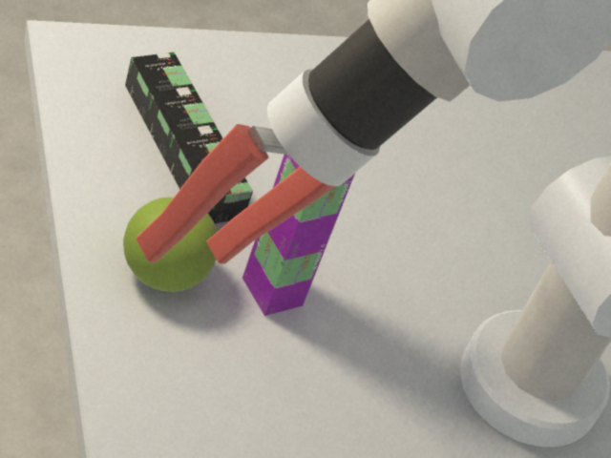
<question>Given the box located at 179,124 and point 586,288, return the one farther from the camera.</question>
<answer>The box located at 179,124.</answer>
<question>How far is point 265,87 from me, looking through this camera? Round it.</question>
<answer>1.5 m.</answer>
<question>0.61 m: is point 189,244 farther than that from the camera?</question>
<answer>Yes.</answer>
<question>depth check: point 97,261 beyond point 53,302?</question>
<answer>No.</answer>
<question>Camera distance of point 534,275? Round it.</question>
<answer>1.4 m.</answer>
